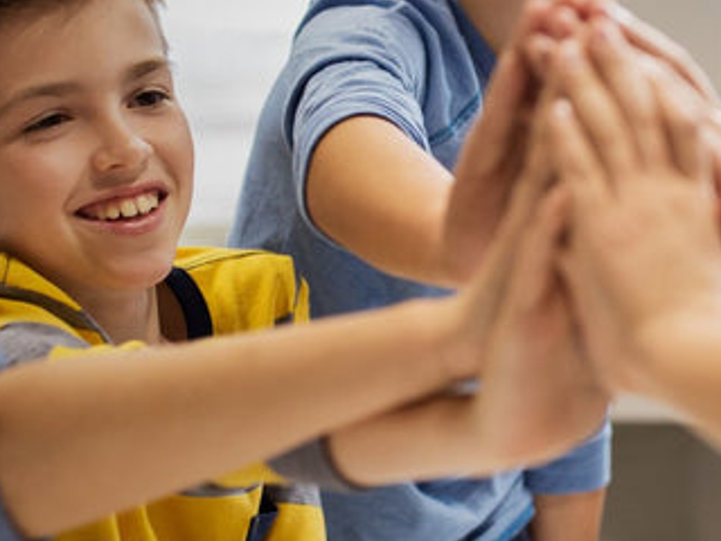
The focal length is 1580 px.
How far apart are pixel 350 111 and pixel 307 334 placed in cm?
22

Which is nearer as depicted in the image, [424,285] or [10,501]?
[10,501]

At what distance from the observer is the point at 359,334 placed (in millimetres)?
596

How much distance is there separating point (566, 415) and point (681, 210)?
93 millimetres

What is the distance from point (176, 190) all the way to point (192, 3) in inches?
28.3

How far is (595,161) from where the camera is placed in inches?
24.8

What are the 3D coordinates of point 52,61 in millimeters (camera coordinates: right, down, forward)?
(-146, -100, 787)

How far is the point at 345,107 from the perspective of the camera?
0.80 m

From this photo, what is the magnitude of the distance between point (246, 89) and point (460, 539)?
794mm

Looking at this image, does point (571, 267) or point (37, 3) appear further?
point (37, 3)

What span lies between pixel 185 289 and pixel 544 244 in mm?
325

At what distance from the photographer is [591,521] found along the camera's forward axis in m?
1.09

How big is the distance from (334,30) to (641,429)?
107 cm

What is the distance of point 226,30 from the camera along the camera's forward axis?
1.56 m

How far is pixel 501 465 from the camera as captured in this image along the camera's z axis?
0.64 m

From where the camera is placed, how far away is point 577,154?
2.06 ft

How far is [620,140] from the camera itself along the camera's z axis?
0.63 metres

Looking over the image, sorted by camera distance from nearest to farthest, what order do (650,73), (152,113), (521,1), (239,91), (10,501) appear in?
(10,501)
(650,73)
(152,113)
(521,1)
(239,91)

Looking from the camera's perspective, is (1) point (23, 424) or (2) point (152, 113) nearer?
(1) point (23, 424)

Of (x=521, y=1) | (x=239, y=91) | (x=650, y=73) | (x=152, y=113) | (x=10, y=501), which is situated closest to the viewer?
(x=10, y=501)

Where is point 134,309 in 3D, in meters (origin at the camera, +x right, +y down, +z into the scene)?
(-0.12, 0.02, 0.86)

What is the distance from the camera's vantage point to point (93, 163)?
794 mm

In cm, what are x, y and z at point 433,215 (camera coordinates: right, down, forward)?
(3, -3, 73)
